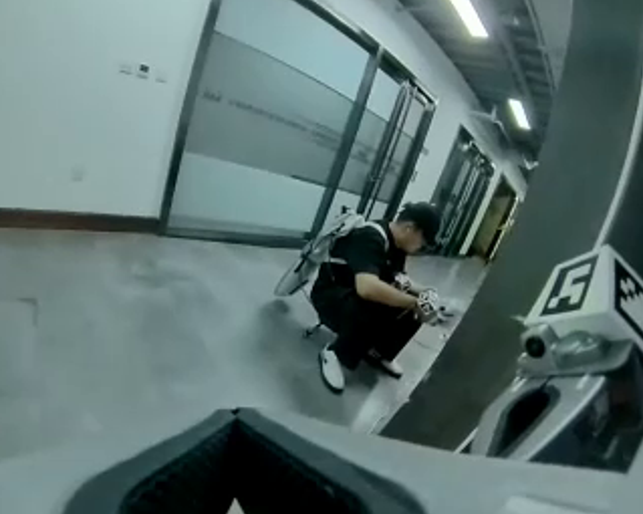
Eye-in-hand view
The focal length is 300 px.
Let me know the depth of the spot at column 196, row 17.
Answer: Roughly 1972 millimetres
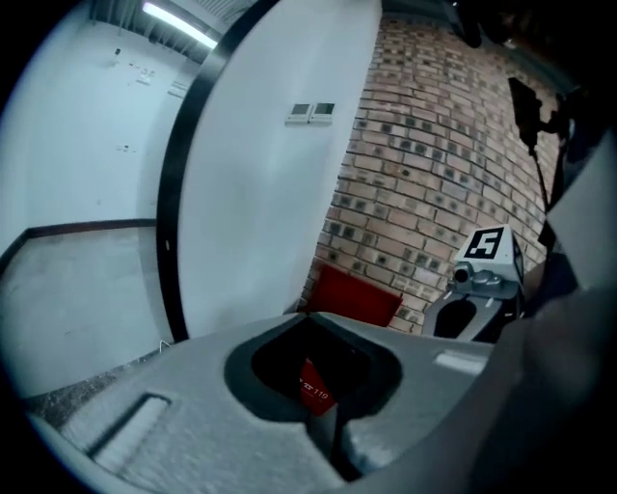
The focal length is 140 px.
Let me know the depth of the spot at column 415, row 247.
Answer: Roughly 493 millimetres
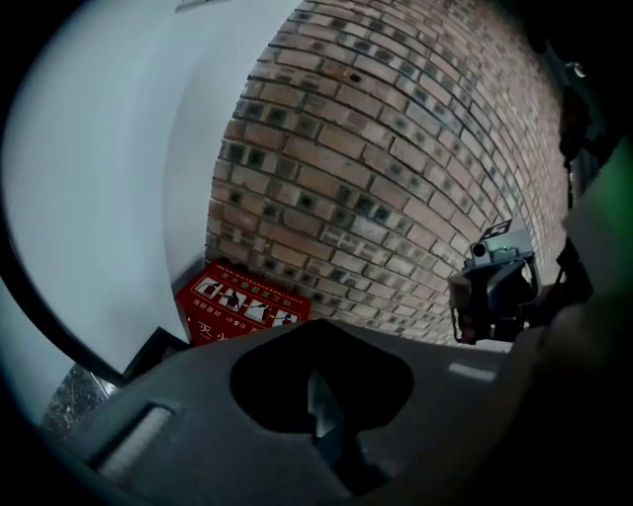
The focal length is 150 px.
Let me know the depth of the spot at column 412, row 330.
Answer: Roughly 649 millimetres
